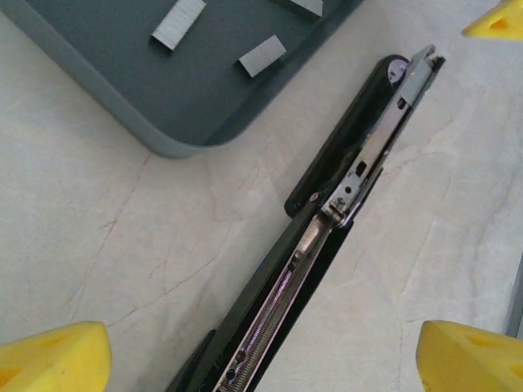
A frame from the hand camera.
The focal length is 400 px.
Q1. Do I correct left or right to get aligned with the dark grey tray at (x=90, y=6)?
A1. Hmm, left.

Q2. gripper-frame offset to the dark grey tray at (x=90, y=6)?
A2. It's 81 millimeters left, 71 millimeters up and 139 millimeters forward.

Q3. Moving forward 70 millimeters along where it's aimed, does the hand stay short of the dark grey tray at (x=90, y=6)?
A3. yes

